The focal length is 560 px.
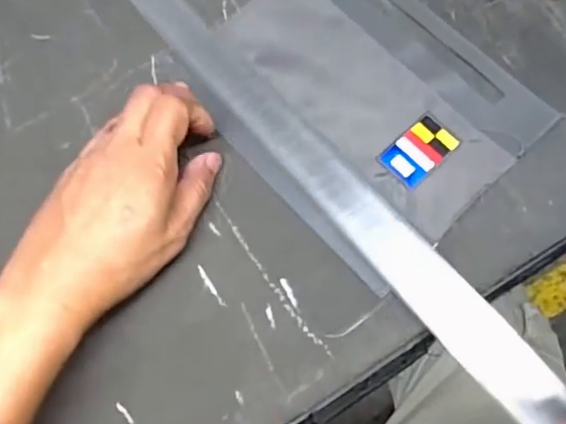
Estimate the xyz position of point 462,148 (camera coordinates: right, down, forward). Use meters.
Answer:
(0.120, -0.043, 0.366)

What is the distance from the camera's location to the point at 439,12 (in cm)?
40.2

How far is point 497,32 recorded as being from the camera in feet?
1.29

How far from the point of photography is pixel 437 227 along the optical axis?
352mm

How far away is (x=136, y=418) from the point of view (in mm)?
347

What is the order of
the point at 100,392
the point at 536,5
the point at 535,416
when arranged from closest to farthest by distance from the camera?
1. the point at 535,416
2. the point at 100,392
3. the point at 536,5

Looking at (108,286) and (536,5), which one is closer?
(108,286)

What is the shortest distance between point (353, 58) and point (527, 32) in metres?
0.13

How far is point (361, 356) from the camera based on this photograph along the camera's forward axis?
341 mm

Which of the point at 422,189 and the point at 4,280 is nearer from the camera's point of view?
the point at 4,280

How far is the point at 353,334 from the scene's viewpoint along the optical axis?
1.128 ft

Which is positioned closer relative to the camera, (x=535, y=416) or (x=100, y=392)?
(x=535, y=416)

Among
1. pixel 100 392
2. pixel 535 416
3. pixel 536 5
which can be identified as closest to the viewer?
pixel 535 416

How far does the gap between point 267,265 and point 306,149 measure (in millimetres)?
80

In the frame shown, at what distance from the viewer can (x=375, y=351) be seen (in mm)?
341

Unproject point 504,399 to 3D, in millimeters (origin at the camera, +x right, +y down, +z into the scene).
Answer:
(125, 105, 314)

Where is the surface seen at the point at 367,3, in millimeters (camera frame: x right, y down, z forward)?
(64, -157, 411)

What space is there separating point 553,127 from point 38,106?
363mm

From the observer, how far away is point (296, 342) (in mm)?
347

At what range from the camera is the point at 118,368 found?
0.36 metres

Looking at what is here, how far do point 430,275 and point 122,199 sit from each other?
7.16 inches

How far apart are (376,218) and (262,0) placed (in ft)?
0.64

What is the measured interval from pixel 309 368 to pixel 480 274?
11.9 cm
